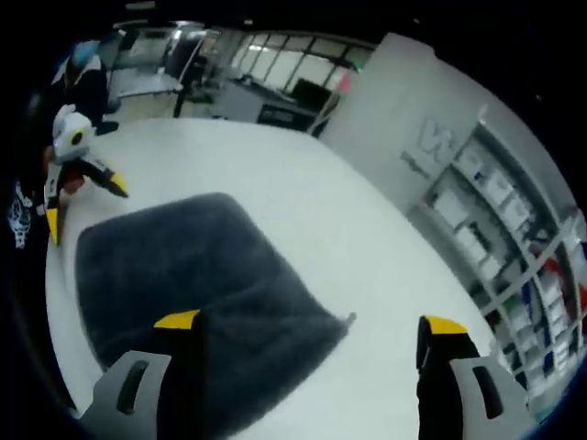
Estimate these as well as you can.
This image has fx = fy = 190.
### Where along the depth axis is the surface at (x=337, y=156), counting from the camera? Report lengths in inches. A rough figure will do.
Approximately 41 inches.

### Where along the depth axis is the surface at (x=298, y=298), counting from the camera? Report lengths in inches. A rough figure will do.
Approximately 11 inches.

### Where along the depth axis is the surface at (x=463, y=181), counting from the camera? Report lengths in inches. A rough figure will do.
Approximately 67 inches.

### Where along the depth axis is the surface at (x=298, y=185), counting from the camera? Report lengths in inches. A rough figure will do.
Approximately 22 inches.

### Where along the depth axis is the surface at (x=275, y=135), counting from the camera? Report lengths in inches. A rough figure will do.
Approximately 32 inches.

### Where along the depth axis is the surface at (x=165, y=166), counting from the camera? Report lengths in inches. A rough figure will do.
Approximately 14 inches.

